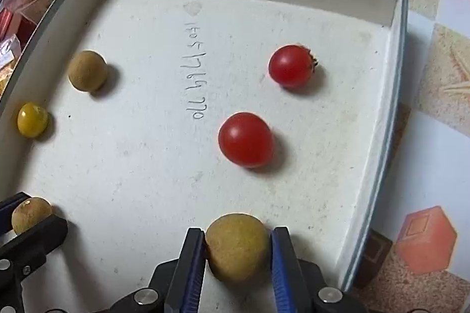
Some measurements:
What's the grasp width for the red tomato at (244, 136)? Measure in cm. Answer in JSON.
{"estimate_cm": 2.4}
